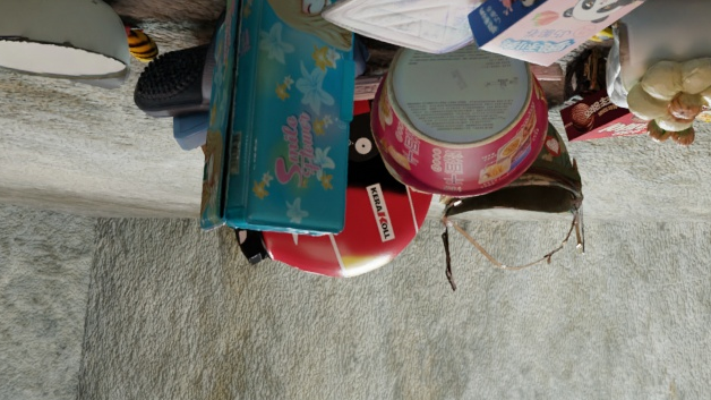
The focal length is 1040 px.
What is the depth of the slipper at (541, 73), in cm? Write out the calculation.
Opposite edges: (354, 85), (562, 81)
True size across the line of sight ~ 22.3 cm
Apparent size = sqrt((562 - 354)**2 + (85 - 81)**2) = 208 px
Distance from the camera = focal length * true size / apparent size = 1040 * 22.3 / 208 = 111.5 cm
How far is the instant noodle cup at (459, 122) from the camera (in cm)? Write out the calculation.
Opposite edges: (371, 121), (548, 121)
True size across the line of sight ~ 17.2 cm
Apparent size = 548 - 371 = 177 px
Distance from the camera = focal length * true size / apparent size = 1040 * 17.2 / 177 = 101.1 cm
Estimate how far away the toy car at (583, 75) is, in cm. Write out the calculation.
Opposite edges: (586, 47), (586, 96)
True size across the line of sight ~ 5.3 cm
Apparent size = 96 - 47 = 49 px
Distance from the camera = focal length * true size / apparent size = 1040 * 5.3 / 49 = 112.5 cm
